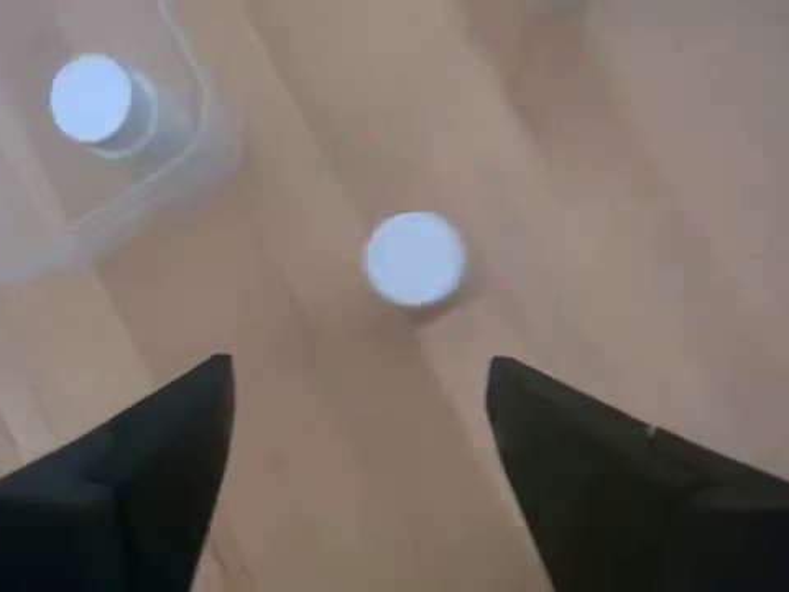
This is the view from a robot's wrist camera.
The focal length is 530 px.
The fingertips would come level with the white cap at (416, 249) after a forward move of 112 mm.
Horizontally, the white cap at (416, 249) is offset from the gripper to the right.
